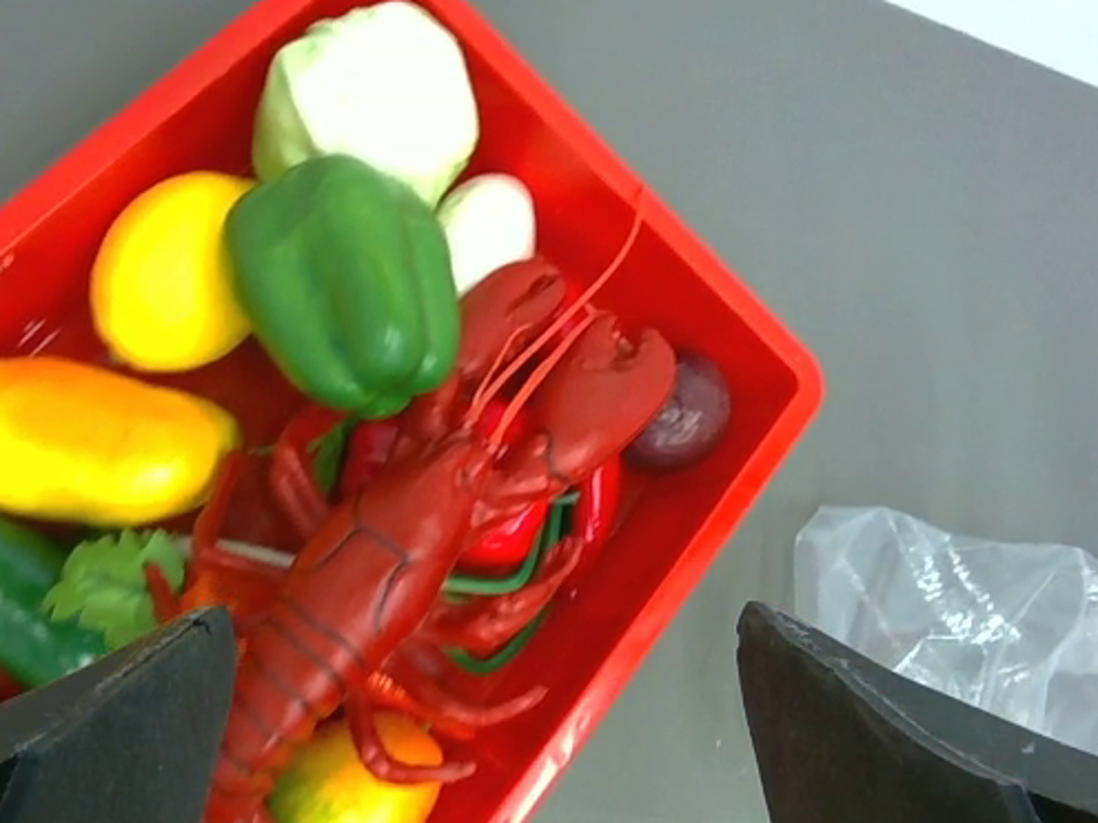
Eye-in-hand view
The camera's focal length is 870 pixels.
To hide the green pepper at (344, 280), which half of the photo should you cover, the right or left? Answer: left
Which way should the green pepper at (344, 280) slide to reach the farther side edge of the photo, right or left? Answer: right
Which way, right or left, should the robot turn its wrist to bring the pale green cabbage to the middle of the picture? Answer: left
